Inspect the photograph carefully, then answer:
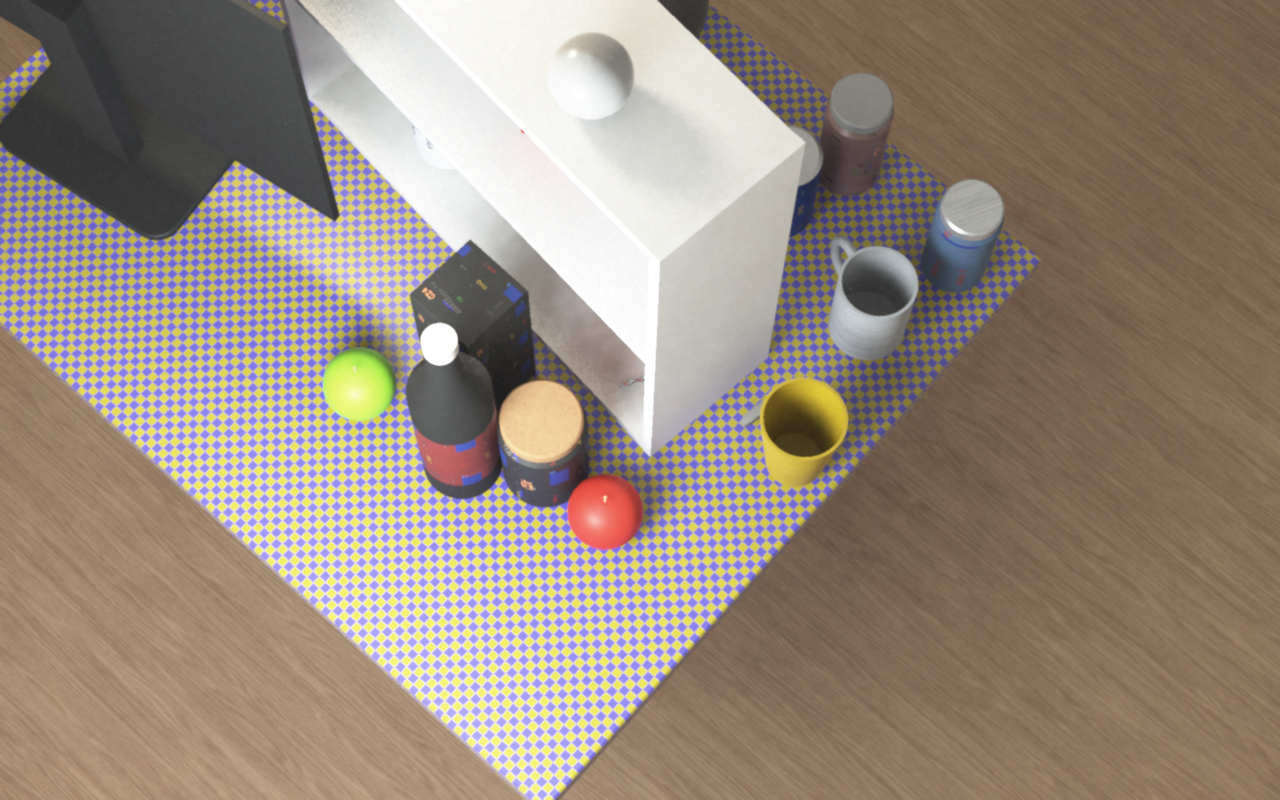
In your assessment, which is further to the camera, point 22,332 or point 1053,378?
point 1053,378

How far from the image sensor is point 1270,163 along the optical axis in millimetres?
3022

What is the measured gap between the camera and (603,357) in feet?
6.85

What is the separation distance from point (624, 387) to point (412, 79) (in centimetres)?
36.0

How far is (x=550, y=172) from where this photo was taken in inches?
75.43

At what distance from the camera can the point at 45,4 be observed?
1.91 meters

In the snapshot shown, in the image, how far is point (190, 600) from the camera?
2.78 m

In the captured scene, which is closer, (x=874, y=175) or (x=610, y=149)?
(x=610, y=149)

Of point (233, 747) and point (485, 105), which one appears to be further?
point (233, 747)

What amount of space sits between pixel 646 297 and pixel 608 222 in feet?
0.26

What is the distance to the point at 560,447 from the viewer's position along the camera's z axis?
1.92 meters

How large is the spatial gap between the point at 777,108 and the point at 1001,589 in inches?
34.28

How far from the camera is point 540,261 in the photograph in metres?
2.12

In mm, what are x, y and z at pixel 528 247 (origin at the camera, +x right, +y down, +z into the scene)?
(-110, -150, 2129)

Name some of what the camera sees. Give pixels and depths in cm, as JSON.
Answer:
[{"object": "bottle", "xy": [454, 417], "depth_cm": 186.0}, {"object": "box", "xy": [481, 315], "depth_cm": 189.9}]

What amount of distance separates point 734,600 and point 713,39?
1.960ft

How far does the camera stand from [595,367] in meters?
2.08

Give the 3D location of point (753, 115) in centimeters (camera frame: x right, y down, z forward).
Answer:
(8.9, -22.3, 169.3)
